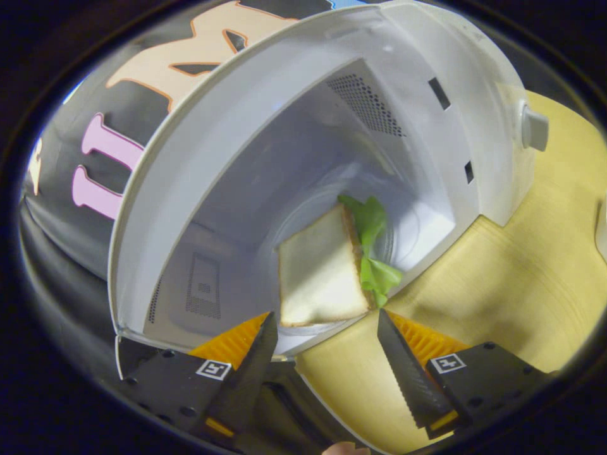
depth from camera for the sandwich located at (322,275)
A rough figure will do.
7 inches.
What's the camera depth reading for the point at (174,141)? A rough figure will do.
2 inches.
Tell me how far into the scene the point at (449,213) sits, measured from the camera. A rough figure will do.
6 inches.
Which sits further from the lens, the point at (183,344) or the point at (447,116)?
The point at (183,344).
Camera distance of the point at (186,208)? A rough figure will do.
3 inches.
